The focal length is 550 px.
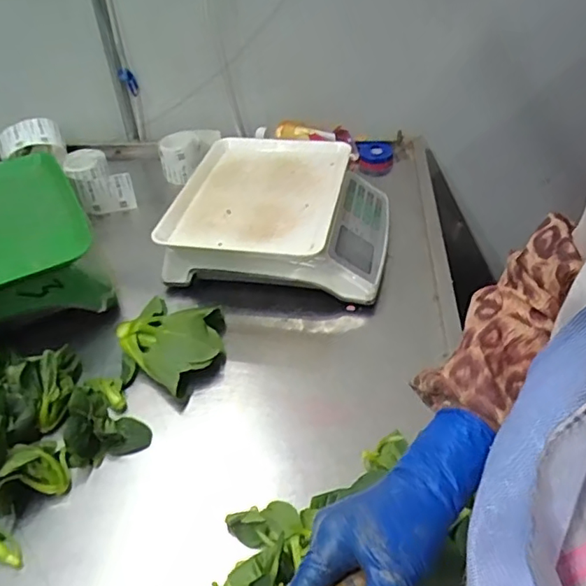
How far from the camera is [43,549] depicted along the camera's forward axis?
48.5cm

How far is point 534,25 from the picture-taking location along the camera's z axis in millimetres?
943

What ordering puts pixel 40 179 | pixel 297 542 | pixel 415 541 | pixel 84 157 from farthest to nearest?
1. pixel 84 157
2. pixel 40 179
3. pixel 297 542
4. pixel 415 541

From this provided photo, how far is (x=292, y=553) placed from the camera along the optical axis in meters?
0.46

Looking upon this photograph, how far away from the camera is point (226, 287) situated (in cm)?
72.7

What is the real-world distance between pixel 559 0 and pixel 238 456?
920 mm

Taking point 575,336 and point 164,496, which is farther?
point 164,496

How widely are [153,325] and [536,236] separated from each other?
0.42 m

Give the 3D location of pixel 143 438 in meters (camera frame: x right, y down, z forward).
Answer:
(-0.149, 0.146, 0.553)

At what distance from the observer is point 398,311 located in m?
0.68

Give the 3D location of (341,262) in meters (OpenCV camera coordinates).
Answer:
(0.059, -0.037, 0.667)

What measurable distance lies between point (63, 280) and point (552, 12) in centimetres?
89.9

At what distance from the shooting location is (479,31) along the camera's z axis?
926 mm

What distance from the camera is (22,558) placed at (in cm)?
47.7

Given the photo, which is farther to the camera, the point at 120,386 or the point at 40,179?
the point at 40,179

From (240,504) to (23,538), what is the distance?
19.5cm

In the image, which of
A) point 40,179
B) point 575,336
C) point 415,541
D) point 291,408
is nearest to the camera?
point 575,336

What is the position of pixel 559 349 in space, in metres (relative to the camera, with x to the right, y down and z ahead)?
(0.131, 0.028, 0.271)

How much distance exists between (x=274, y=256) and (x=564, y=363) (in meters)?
0.42

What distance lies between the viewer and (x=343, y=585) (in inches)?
12.12

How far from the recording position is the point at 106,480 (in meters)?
0.53

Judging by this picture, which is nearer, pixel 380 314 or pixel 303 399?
pixel 303 399

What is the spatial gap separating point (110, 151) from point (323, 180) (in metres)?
0.48
